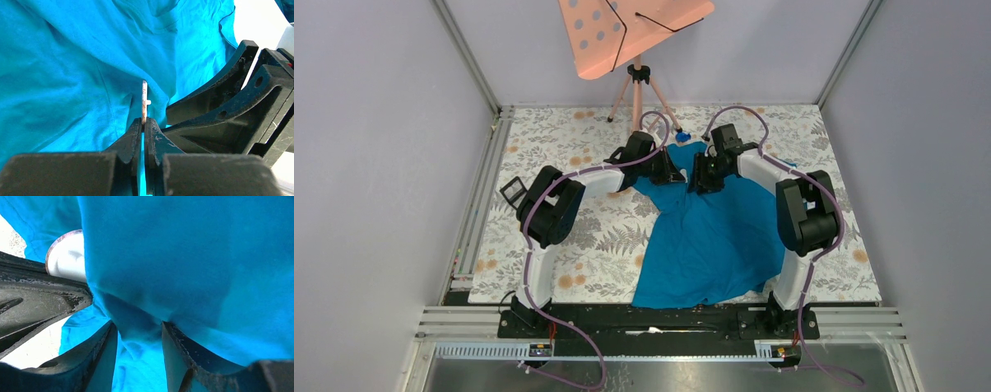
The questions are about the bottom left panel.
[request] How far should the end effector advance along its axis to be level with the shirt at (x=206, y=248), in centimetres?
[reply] The shirt at (x=206, y=248) is 2.2cm ahead.
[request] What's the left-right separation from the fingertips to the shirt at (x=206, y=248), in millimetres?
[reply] Estimate: 40mm to the right.
